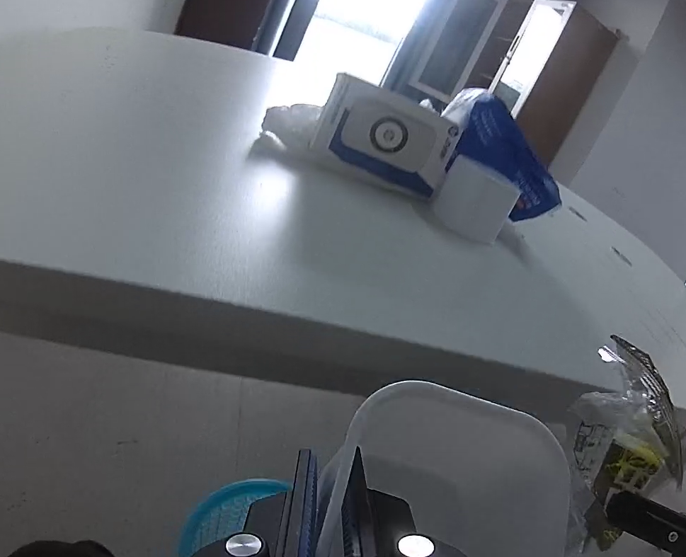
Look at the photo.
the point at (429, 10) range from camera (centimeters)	286.3
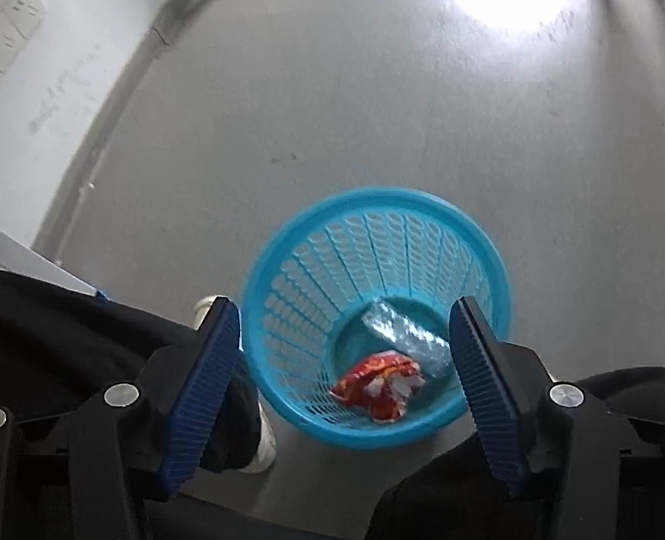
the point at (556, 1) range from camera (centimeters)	85.8
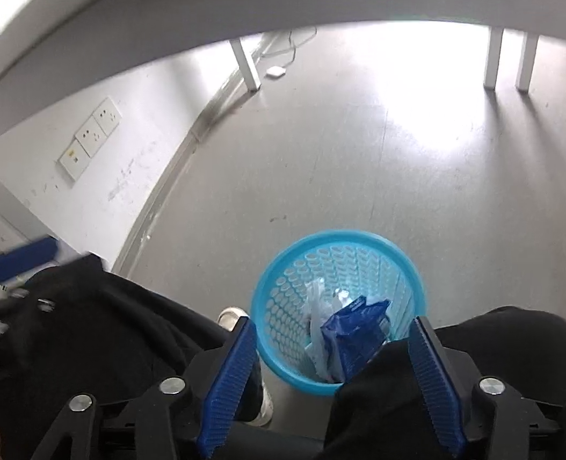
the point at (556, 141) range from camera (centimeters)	79.9
